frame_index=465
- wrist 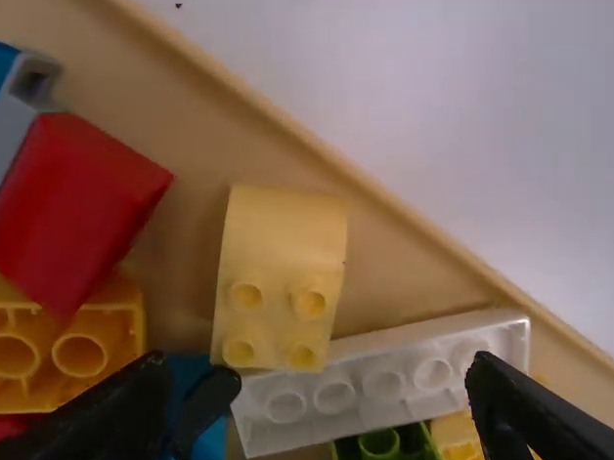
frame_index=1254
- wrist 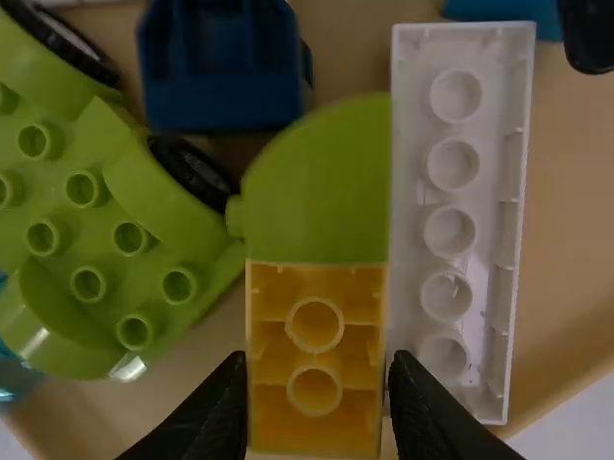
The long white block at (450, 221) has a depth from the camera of 0.093 m.
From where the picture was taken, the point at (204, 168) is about 0.091 m away.
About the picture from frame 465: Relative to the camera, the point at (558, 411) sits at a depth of 0.062 m.
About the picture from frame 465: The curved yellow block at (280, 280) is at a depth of 0.097 m.
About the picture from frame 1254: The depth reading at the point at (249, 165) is 0.110 m.
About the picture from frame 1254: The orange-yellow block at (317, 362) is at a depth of 0.076 m.
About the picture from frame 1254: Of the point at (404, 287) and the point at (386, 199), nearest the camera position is the point at (386, 199).
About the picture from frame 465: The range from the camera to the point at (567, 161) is 0.119 m.
